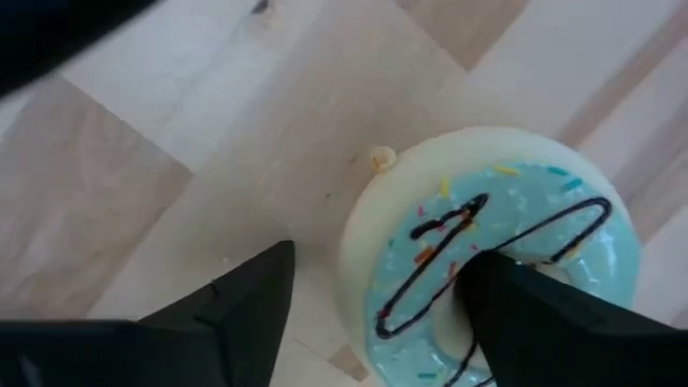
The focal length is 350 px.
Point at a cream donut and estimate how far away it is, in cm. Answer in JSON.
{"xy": [505, 215], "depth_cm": 8.3}
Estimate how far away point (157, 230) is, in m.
0.104
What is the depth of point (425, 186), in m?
0.084
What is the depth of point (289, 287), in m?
0.099
